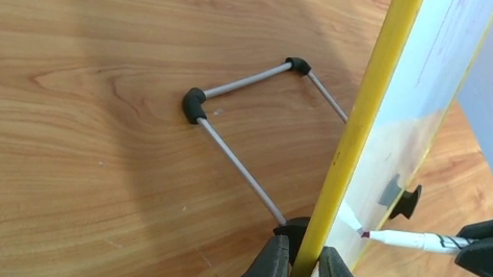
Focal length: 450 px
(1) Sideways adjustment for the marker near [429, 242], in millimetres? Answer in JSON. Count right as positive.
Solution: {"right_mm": 65}
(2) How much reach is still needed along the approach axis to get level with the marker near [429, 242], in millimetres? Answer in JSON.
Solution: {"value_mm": 54}
